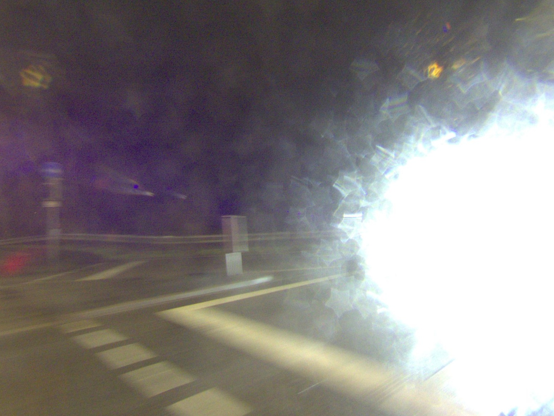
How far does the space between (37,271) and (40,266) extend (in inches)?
82.5

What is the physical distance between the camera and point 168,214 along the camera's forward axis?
21045 millimetres

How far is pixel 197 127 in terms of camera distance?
63.5 ft

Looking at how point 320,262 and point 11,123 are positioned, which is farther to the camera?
point 11,123

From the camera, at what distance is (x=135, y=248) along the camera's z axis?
1470cm

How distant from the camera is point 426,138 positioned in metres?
33.8

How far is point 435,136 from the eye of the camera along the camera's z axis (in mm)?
30499

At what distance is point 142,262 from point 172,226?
7119mm

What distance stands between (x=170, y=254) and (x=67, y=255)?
15.0 ft

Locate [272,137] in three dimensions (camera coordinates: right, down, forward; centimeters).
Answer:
(-52, -722, 3811)

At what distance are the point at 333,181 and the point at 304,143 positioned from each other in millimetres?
5181

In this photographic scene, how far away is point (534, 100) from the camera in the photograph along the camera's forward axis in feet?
7.37

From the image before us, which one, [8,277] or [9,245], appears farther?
[9,245]

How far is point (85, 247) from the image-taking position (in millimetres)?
16709

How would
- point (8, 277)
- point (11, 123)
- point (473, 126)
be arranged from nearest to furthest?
point (8, 277), point (11, 123), point (473, 126)

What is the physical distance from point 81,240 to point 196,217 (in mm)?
6617

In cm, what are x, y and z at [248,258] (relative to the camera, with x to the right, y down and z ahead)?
(-96, 162, 1188)

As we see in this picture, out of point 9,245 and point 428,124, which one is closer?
point 9,245

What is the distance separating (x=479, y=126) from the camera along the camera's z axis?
268 ft

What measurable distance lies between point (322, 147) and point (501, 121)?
194 feet

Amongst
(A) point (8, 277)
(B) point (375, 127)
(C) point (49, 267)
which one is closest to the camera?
(A) point (8, 277)

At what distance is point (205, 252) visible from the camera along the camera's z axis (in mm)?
13822

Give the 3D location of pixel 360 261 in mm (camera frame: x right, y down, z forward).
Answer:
(2286, 1410, 10056)
